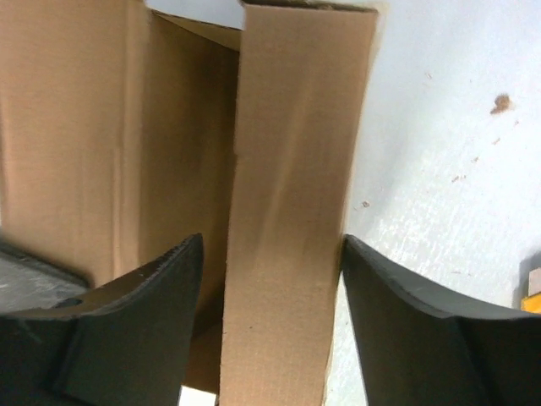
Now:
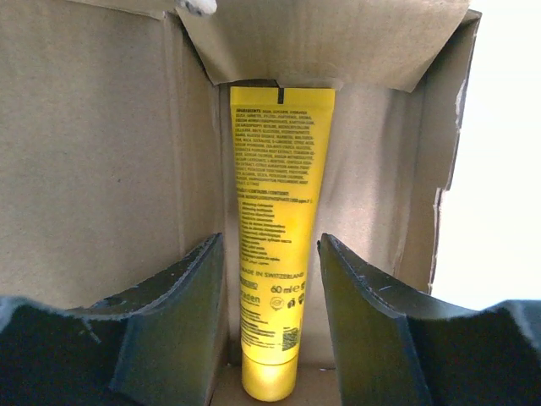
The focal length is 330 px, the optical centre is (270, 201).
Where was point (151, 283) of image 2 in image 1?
on the gripper
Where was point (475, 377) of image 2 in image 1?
on the gripper
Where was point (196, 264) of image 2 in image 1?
on the gripper
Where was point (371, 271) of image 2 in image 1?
on the gripper
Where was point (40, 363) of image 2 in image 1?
on the gripper
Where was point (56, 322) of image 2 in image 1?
on the gripper
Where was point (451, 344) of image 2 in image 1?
on the gripper
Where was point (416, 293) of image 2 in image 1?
on the gripper
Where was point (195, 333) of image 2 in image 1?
on the gripper
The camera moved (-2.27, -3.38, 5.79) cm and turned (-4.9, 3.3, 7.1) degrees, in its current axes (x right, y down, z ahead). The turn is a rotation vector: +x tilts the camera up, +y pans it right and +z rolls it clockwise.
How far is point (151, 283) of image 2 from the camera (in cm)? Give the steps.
Same point in image 1: it moves with the camera, so can't triangulate
Estimated depth ≈ 9.1 cm
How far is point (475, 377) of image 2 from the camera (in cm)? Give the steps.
Same point in image 1: it moves with the camera, so can't triangulate
Estimated depth ≈ 3.8 cm
